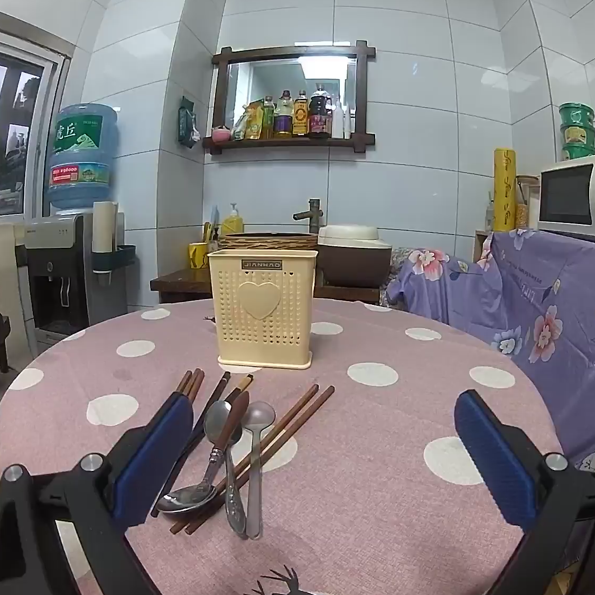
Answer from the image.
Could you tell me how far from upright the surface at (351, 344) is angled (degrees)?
90
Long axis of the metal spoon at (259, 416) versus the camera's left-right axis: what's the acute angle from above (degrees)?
89
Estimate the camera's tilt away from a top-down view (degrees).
76
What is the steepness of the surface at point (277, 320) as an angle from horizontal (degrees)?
87
